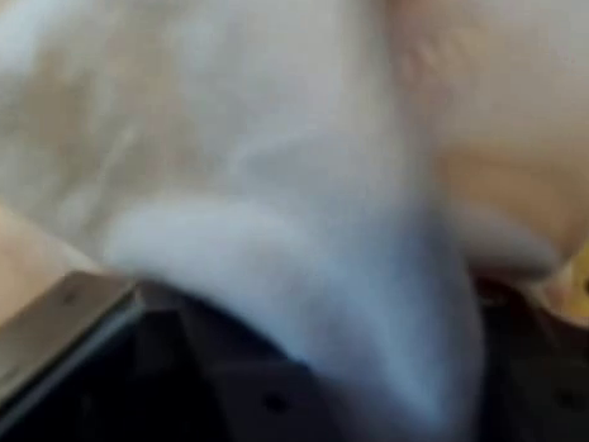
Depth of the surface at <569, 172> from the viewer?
approximately 15.0 cm

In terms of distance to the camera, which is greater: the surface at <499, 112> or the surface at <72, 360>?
the surface at <499, 112>

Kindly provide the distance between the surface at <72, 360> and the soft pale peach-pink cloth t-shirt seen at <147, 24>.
approximately 5.0 cm

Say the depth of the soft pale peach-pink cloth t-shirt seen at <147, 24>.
approximately 13.2 cm

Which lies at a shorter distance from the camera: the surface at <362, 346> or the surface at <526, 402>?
the surface at <526, 402>

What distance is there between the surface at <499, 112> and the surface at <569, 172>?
approximately 1.4 cm

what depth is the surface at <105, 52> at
approximately 13.3 cm

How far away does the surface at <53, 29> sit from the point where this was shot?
approximately 13.2 cm

